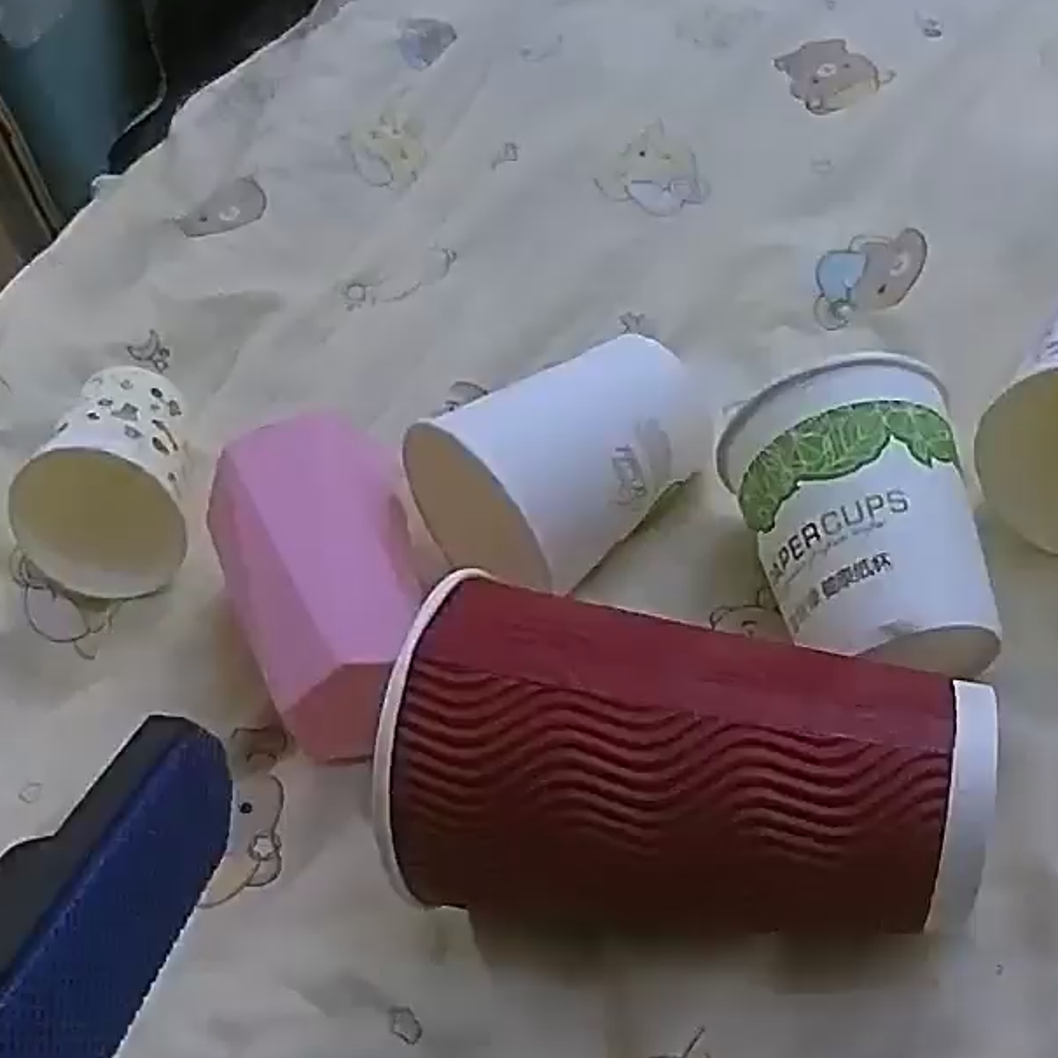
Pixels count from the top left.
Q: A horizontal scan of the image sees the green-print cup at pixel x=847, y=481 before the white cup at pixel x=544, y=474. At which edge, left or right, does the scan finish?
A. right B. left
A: B
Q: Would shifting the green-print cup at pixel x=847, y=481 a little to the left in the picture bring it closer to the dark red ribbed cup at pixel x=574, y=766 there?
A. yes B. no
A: A
